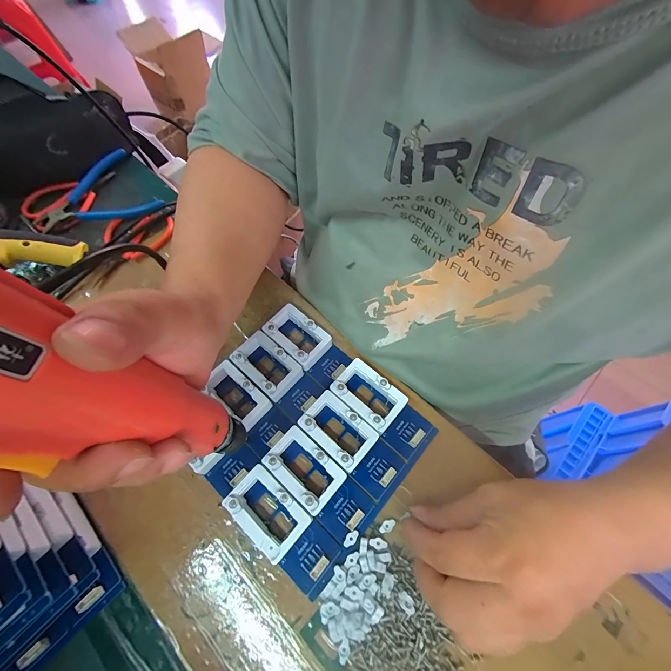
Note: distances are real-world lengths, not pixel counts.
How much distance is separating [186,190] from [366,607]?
0.363 m

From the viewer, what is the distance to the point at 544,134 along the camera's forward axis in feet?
0.521

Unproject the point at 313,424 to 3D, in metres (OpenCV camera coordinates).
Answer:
(-0.019, 0.075, 0.271)

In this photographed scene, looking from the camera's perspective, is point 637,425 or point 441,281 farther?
point 637,425

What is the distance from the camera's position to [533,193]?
0.574 ft

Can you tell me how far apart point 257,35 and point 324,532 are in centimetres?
37.4

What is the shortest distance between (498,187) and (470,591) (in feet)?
0.759

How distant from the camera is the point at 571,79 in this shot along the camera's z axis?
0.140 meters

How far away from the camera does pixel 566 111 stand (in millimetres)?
150

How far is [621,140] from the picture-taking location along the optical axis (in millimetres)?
143

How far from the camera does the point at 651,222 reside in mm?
148

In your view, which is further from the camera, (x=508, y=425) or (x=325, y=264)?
(x=508, y=425)

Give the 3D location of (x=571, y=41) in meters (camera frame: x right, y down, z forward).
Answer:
(0.098, -0.122, 0.133)

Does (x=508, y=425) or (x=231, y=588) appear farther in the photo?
(x=508, y=425)

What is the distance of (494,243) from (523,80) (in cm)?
8.3

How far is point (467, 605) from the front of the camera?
18.0cm

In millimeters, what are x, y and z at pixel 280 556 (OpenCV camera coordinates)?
(-40, 159, 231)

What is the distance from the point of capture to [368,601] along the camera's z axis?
0.744 ft

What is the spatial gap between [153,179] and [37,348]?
1.427 feet

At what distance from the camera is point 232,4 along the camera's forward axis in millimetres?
230

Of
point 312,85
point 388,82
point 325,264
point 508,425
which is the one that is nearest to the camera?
point 388,82

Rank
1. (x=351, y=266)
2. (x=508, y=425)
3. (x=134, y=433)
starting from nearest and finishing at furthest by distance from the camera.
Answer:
(x=134, y=433) → (x=351, y=266) → (x=508, y=425)

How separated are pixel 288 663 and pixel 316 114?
393mm
